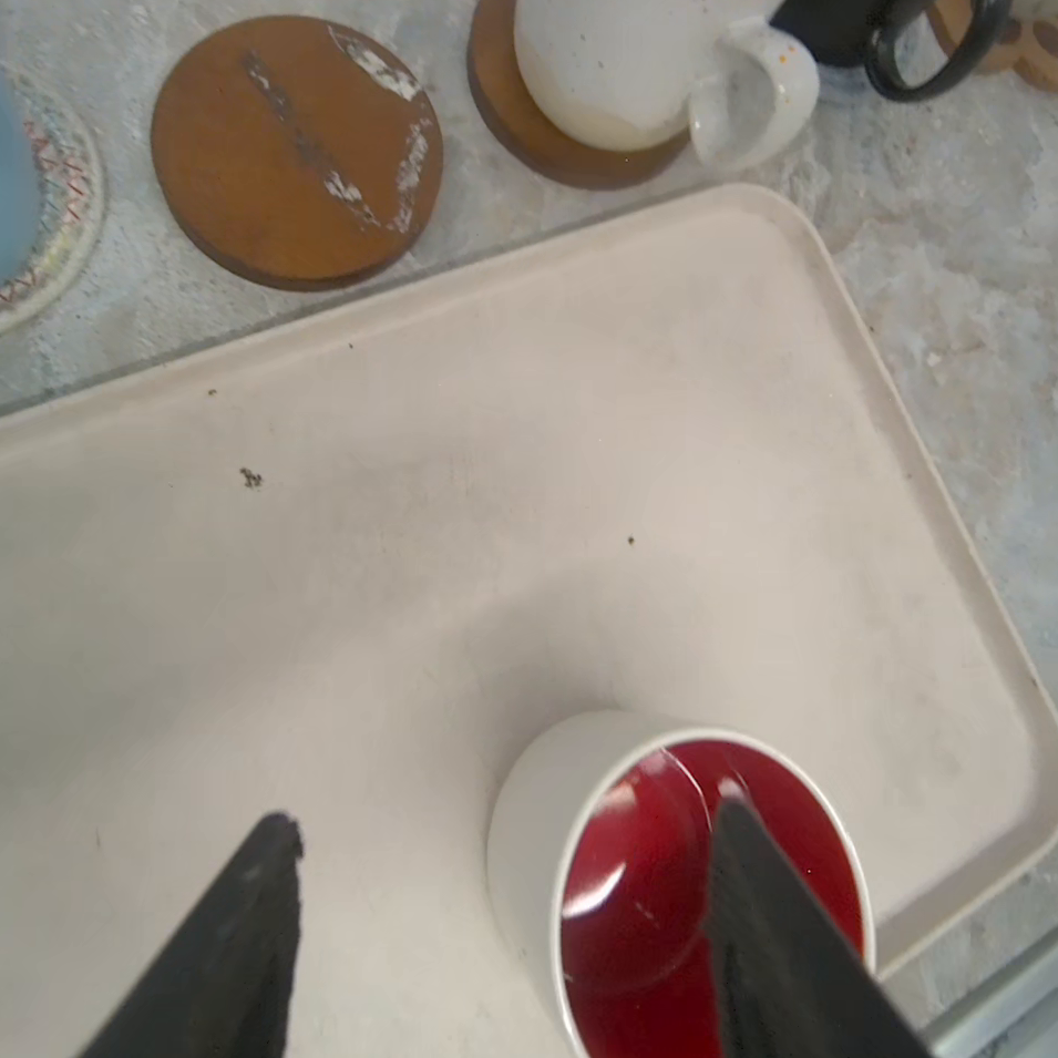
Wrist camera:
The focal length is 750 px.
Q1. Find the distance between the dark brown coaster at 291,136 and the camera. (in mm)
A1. 287

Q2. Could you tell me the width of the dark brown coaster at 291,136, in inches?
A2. 4.2

